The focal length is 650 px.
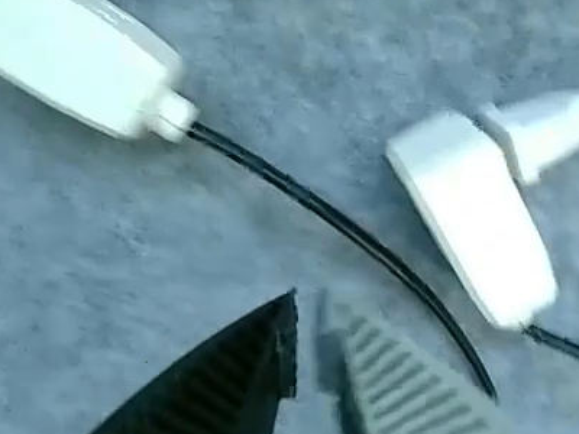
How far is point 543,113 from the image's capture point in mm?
152

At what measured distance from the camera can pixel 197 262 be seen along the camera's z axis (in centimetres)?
18.0

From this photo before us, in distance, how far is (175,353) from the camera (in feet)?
0.632

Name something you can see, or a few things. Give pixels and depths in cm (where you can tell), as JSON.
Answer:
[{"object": "white plug", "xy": [572, 120], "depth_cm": 15.0}, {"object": "black cord", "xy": [352, 233]}, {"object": "white socket", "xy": [479, 217], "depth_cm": 14.7}]

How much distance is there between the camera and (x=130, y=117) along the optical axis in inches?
5.40

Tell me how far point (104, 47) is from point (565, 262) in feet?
0.412

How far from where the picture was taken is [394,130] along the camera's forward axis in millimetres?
161

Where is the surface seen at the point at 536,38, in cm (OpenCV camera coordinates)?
(5.7, -4.1, 14.9)

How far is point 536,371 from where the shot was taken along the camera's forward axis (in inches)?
7.36

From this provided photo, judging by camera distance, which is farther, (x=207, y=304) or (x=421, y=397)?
(x=207, y=304)

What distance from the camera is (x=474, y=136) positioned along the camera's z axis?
14.5 cm

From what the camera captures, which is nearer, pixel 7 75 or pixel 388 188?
pixel 7 75

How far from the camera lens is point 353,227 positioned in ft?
0.545

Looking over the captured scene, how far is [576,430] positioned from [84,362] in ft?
0.491

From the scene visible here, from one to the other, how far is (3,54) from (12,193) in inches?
2.11

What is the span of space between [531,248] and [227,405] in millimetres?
86

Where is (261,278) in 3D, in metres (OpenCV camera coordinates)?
(-0.008, 0.017, 0.180)

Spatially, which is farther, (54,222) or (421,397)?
(54,222)
